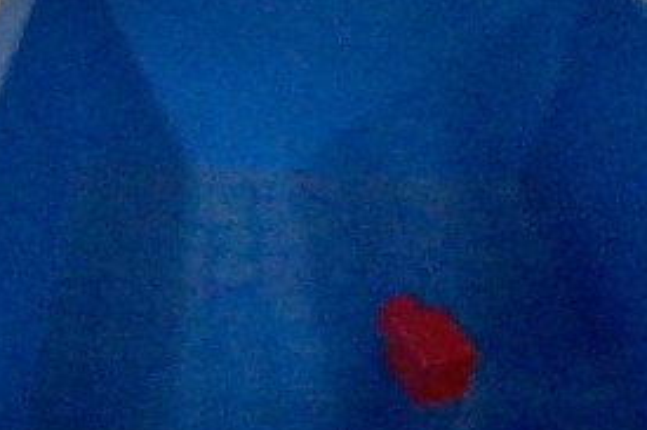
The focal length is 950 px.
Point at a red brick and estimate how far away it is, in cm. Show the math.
Location: (424, 351)
Endpoints: (388, 297), (458, 397)
Size in pixels = √((458 − 388)² + (397 − 297)²) = 122 px
Actual size ≈ 6.4 cm
Depth = focal length × actual size / size in pixels = 950 × 6.4 / 122 = 49.8 cm
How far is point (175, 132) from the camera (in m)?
0.652
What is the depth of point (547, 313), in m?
0.563
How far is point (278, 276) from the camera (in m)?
0.579
